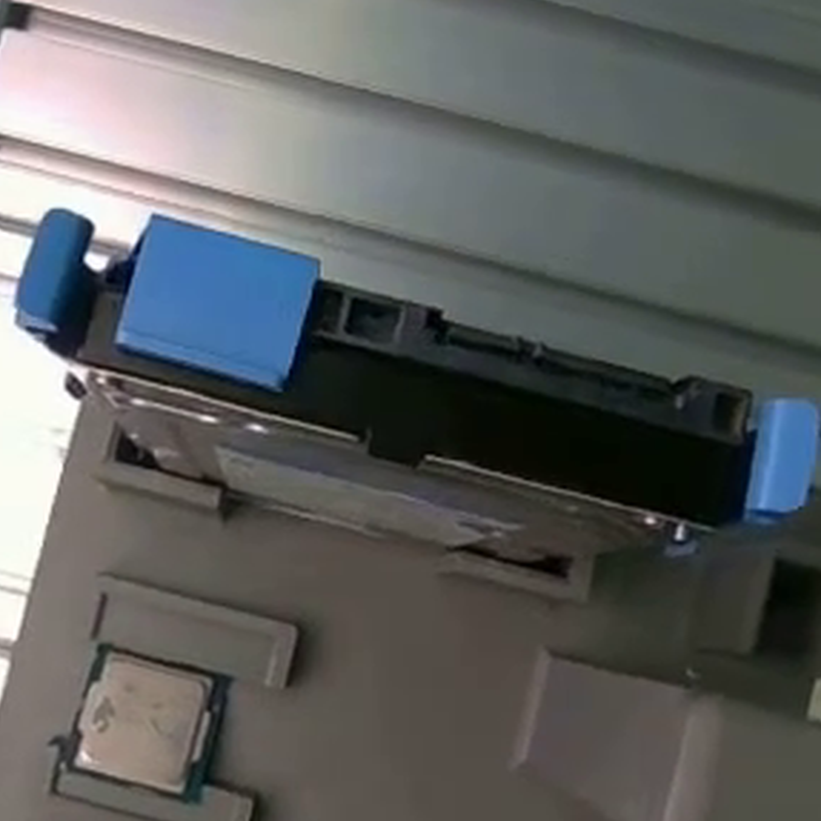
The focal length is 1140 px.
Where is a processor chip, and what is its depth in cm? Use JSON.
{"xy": [141, 728], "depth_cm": 30.2}
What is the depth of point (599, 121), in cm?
32.6
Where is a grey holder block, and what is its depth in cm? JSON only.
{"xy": [153, 622], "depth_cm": 30.4}
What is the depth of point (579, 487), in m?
0.167
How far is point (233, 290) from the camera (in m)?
0.164
